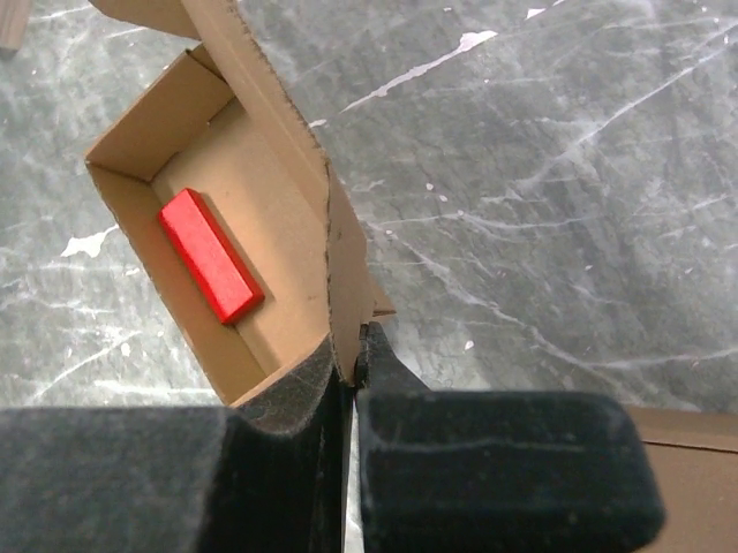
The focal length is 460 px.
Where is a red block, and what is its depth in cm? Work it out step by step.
Pixel: (201, 242)
Endpoints: (189, 269), (230, 242)
Size in pixels = √((230 - 189)² + (269 - 242)²) = 49 px
True size ≈ 3.0 cm
Distance = focal length × true size / size in pixels = 460 × 3.0 / 49 = 28.2 cm
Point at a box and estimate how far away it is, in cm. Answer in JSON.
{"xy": [216, 129], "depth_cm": 29.7}
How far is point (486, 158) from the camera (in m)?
0.259
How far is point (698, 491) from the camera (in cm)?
16.6
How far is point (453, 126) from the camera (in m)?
0.266
